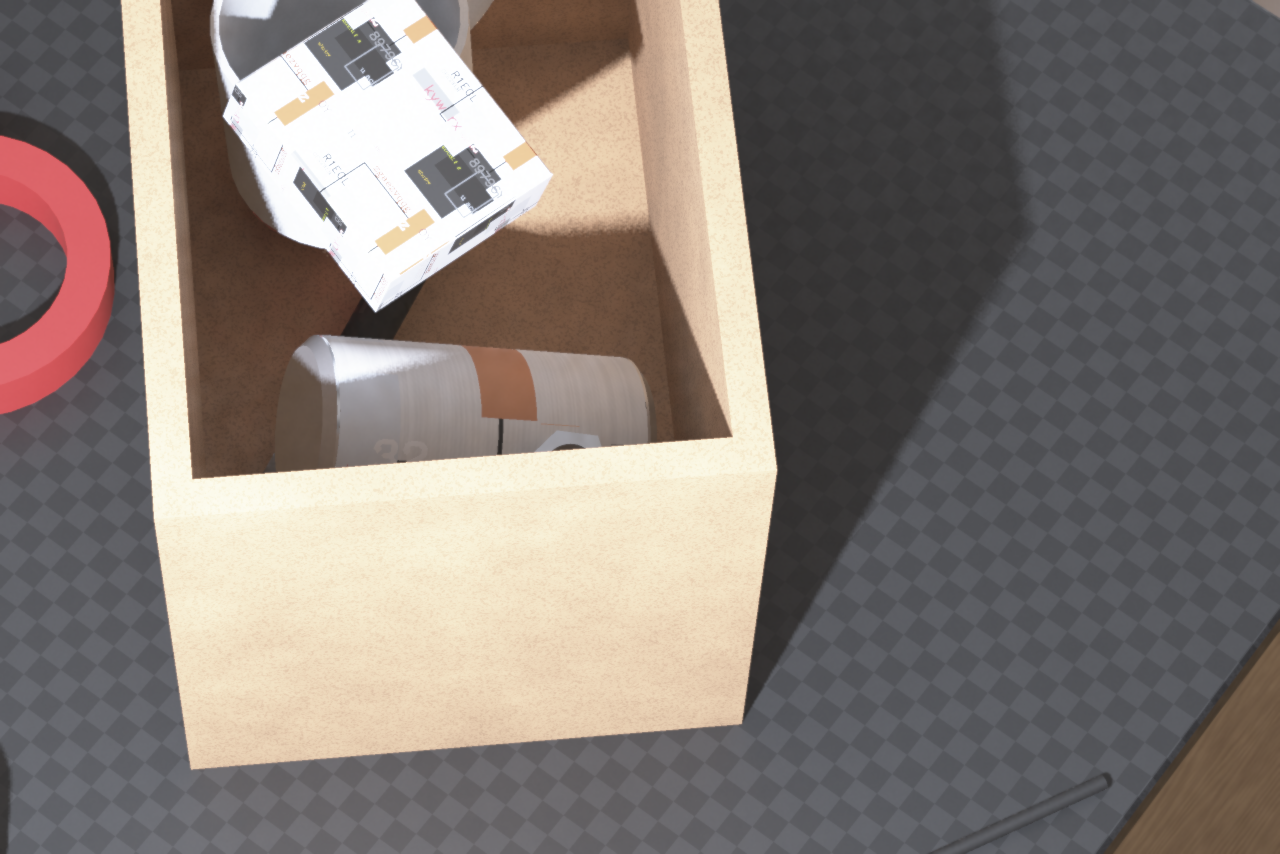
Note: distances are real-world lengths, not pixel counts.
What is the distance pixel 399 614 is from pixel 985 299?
31.3cm

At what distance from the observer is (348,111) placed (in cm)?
161.8

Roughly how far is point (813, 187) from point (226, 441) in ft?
0.812

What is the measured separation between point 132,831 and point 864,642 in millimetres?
275

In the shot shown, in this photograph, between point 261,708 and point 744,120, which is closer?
point 261,708

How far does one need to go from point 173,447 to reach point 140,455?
9.57 inches

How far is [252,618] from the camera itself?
1.594 metres

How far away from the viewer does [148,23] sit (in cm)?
159.1

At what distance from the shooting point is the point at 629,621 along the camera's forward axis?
1629 mm

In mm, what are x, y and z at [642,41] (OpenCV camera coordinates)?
(1, -144, 1776)

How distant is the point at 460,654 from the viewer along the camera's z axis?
164.1 cm

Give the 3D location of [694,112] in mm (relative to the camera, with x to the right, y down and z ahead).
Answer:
(18, -105, 1584)

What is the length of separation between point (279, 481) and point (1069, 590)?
0.362 meters

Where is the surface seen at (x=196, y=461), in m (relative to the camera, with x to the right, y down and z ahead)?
(-0.150, 0.012, 1.607)

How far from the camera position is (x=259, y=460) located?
69.39 inches

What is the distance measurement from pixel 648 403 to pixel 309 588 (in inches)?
6.05

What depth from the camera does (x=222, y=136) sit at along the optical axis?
1.820 metres

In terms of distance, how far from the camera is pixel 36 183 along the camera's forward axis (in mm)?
1785

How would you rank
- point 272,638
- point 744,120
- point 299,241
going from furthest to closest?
1. point 744,120
2. point 299,241
3. point 272,638

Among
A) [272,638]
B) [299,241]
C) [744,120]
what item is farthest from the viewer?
[744,120]

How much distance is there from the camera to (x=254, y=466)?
176.1 cm

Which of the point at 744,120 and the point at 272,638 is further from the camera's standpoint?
the point at 744,120
